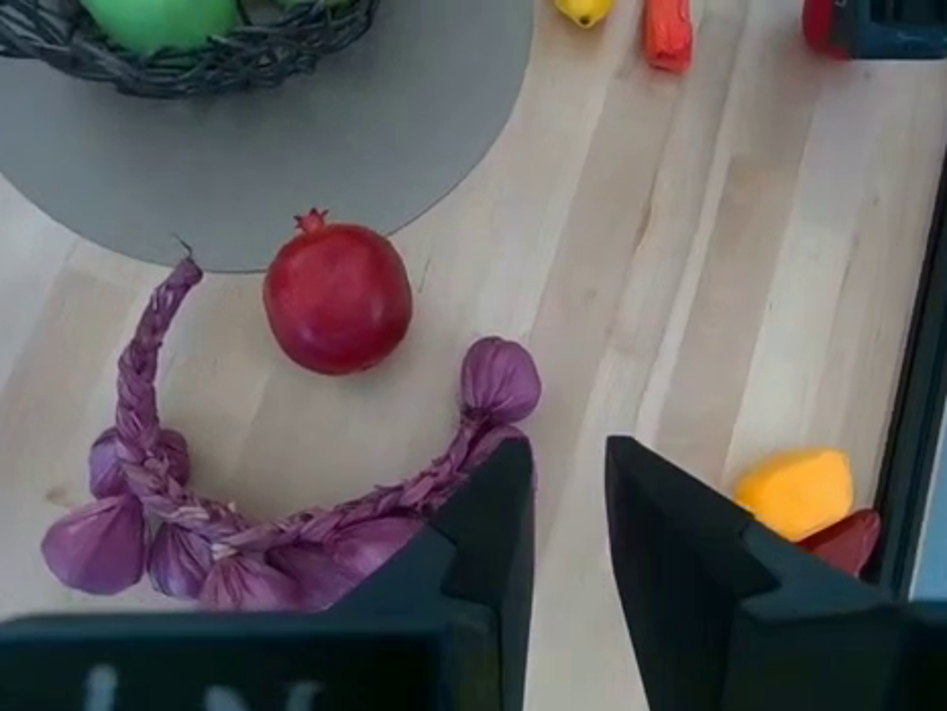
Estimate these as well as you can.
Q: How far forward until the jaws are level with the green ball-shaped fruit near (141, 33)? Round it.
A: 0.30 m
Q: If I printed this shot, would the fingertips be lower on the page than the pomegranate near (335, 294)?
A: Yes
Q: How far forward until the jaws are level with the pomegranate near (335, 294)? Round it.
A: 0.23 m
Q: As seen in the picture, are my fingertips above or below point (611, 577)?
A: Above
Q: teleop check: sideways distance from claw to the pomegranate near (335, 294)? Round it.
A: 0.10 m left
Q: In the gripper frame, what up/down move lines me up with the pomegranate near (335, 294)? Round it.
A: 0.03 m down
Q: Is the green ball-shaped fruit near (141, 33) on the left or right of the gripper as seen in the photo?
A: Left
